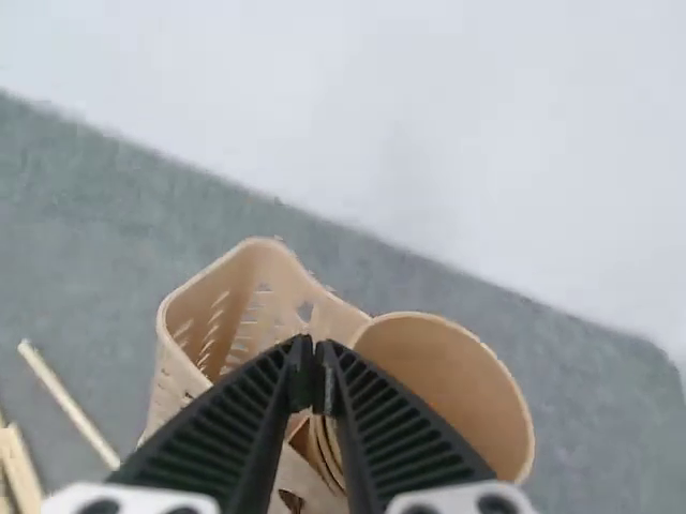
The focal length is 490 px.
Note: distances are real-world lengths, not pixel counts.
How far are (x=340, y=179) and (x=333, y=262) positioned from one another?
0.268 feet

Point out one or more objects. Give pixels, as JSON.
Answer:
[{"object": "basket", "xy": [230, 305]}]

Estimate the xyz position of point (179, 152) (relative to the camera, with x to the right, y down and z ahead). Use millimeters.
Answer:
(-153, -97, 469)

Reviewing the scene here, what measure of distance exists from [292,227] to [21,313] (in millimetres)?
226

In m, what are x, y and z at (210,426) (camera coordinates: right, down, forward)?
(-0.024, 0.032, 0.091)

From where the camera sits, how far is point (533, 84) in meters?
0.38

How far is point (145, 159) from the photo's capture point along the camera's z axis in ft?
1.51

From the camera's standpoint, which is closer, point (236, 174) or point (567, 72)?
point (567, 72)

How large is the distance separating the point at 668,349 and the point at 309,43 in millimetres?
496

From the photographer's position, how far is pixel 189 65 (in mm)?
406

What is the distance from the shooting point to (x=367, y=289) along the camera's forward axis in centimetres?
44.8

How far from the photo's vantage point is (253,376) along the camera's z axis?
0.362ft

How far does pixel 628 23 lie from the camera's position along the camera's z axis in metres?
0.33

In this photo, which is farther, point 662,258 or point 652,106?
point 662,258

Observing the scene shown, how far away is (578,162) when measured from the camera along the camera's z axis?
0.42 m

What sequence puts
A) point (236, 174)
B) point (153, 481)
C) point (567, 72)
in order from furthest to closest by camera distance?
1. point (236, 174)
2. point (567, 72)
3. point (153, 481)

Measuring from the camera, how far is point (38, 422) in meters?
0.30

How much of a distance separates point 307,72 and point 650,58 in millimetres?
253
